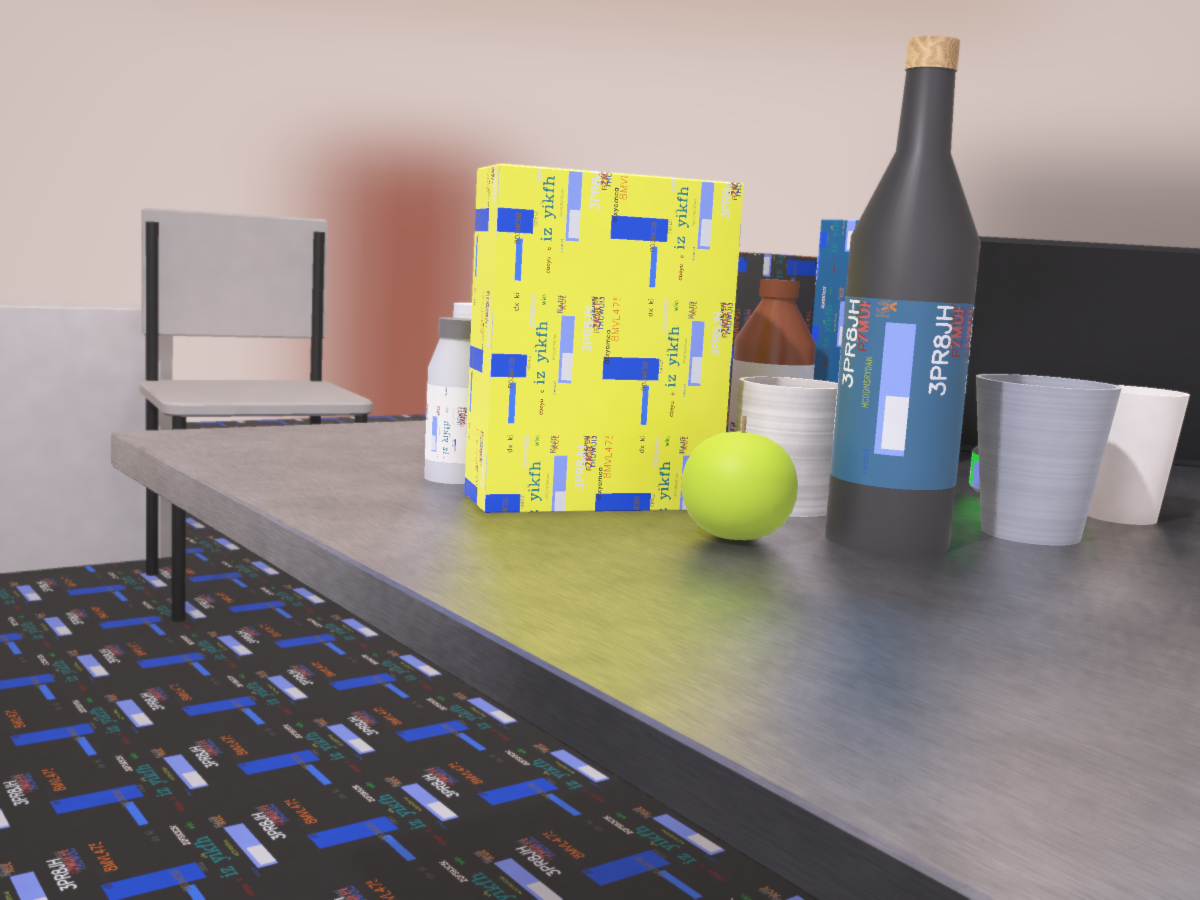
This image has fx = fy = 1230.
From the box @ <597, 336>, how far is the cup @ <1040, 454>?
Roughly 28.7 centimeters.
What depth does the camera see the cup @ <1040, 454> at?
About 76.9 centimeters.
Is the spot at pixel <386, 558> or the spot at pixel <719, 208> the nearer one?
I'd say the spot at pixel <386, 558>.
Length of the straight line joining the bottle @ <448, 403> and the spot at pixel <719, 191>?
It's about 23.8 centimeters.
